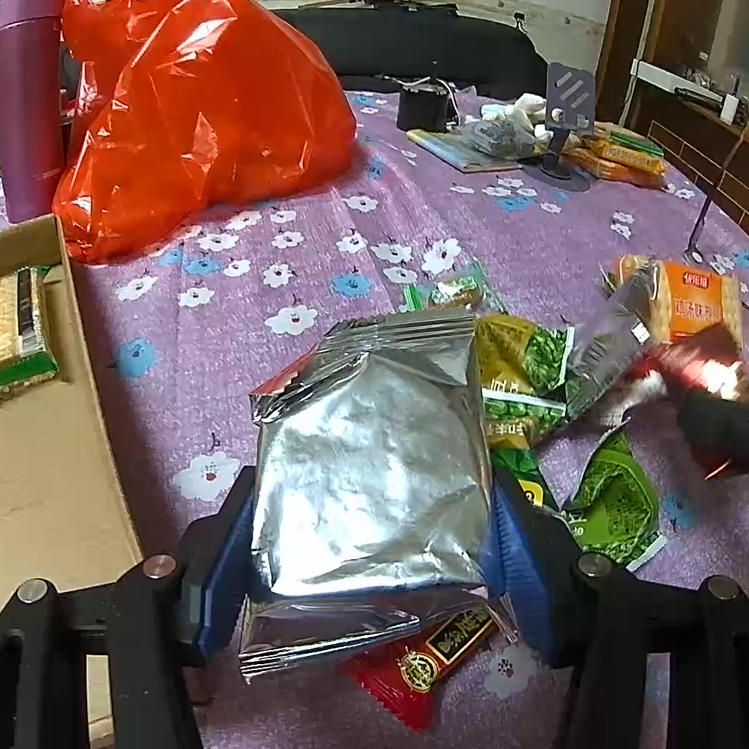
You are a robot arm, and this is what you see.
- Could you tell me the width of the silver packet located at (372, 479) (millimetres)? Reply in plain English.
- About 54mm.
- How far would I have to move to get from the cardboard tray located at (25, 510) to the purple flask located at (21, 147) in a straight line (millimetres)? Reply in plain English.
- Best guess: 304mm.
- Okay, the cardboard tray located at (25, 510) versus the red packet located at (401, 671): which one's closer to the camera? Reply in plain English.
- The red packet is in front.
